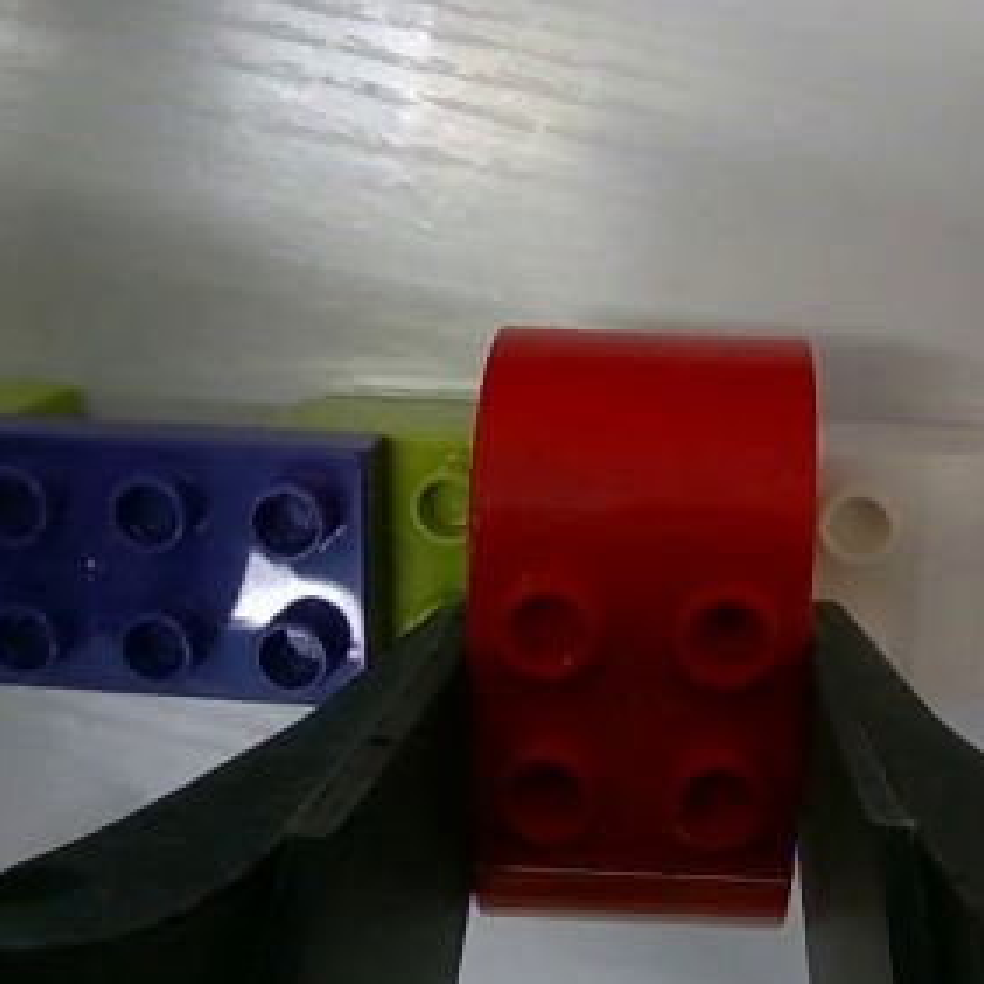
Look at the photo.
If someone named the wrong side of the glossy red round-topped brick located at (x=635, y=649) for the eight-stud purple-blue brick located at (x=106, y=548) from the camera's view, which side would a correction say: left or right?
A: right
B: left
B
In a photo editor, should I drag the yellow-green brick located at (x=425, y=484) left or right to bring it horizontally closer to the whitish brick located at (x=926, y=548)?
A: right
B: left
A
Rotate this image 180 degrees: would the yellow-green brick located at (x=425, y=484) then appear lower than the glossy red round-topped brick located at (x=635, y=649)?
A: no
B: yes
B
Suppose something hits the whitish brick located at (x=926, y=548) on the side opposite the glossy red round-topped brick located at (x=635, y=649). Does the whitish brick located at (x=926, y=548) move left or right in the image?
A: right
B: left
B
